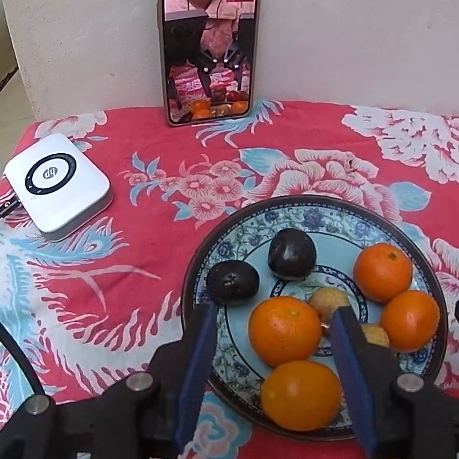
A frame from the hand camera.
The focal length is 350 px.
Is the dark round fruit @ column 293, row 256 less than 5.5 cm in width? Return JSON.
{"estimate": true}
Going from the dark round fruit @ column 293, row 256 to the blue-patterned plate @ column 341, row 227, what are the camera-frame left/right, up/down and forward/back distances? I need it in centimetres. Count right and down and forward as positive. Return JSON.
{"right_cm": 3.4, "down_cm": -1.5, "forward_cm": 3.8}
